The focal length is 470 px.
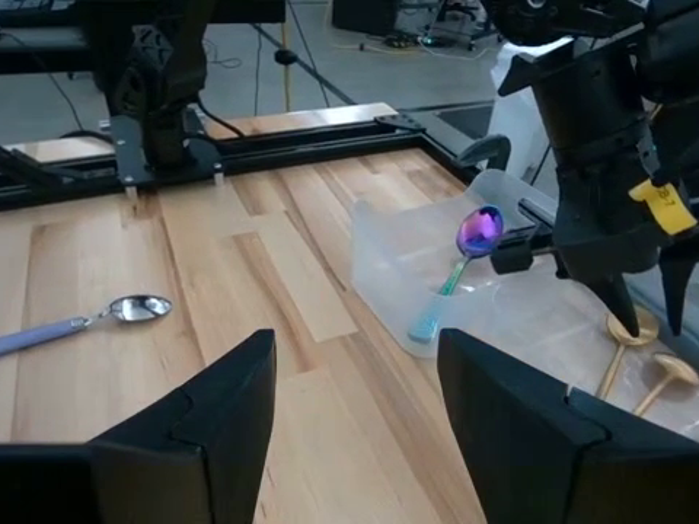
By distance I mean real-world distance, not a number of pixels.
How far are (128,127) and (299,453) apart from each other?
51.8 centimetres

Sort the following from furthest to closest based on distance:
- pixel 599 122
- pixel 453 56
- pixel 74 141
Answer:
1. pixel 453 56
2. pixel 74 141
3. pixel 599 122

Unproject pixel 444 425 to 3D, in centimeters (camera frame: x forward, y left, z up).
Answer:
(35.1, -6.9, -12.1)

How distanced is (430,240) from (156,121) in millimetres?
342

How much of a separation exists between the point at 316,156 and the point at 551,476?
2.035ft

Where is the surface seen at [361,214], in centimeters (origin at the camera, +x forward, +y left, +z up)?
(42.4, -1.0, 4.2)

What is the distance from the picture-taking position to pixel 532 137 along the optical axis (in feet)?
7.208

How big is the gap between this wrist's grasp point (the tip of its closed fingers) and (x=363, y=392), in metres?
0.271

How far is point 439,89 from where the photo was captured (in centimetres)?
343.0

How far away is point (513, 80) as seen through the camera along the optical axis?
328mm

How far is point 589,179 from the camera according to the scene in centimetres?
29.9

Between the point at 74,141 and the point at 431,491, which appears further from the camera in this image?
the point at 74,141

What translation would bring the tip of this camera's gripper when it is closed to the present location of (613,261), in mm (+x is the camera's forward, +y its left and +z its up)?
(181, -153, 20)

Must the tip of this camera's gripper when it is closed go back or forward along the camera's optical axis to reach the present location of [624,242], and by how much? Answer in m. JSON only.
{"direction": "forward", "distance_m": 0.171}

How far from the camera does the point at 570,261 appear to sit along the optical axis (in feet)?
0.996

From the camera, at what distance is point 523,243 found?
36.9 centimetres

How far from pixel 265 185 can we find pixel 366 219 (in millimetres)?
225

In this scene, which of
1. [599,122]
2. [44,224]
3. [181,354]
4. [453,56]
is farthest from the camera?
[453,56]

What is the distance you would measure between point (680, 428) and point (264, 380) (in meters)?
0.403

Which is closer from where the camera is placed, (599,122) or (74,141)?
(599,122)

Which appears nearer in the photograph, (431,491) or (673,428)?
(431,491)

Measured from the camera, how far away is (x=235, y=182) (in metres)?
0.602

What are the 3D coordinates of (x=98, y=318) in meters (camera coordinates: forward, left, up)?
(0.400, 0.220, -0.049)

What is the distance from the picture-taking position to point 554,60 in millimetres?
300

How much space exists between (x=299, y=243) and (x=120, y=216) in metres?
0.209

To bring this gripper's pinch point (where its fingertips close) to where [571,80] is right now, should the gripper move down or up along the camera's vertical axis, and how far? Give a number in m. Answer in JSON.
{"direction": "up", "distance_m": 0.127}

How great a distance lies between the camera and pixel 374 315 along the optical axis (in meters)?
0.436
